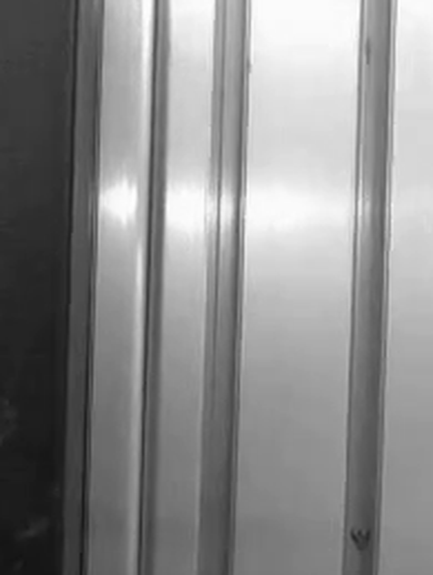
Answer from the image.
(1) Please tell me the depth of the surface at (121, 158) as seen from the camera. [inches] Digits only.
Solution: 10.0
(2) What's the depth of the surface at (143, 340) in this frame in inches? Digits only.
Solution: 9.8
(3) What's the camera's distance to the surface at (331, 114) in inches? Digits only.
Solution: 10.4
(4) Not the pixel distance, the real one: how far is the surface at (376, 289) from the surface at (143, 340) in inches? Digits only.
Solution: 2.6
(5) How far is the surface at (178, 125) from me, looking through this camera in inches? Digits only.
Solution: 10.2
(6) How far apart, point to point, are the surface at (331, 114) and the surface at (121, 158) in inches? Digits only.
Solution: 2.4
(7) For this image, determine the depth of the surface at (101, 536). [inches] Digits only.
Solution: 9.4
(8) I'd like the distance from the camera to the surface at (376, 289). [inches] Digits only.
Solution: 10.1
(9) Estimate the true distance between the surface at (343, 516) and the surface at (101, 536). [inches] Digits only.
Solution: 2.7
